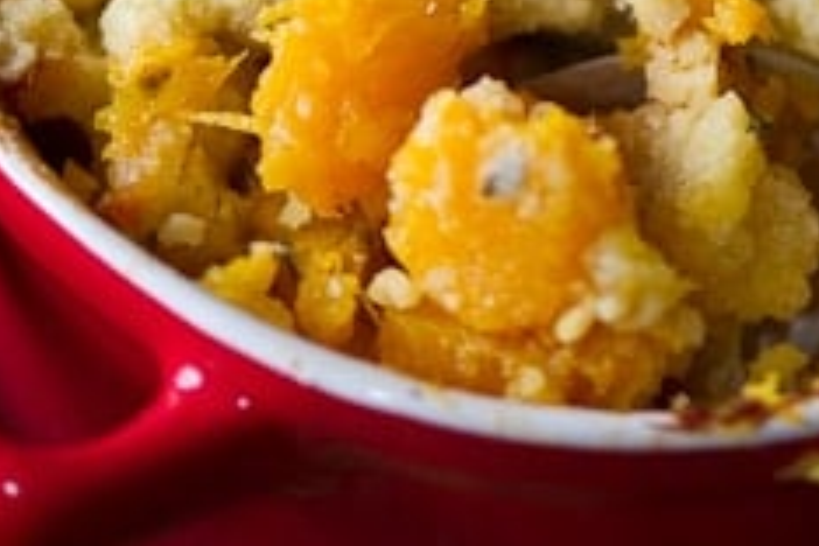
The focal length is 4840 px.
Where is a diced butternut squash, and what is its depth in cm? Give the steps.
Position in the image: (526, 257)
Edge pixels: (421, 113), (631, 404)
Size in the image = √((631 − 421)² + (404 − 113)²) = 359 px
Physical size ≈ 2.4 cm
Depth = focal length × physical size ÷ size in the image = 4840 × 2.4 ÷ 359 = 32.4 cm
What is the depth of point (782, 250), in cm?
33.6
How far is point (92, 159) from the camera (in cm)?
34.3
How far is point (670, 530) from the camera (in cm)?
33.9
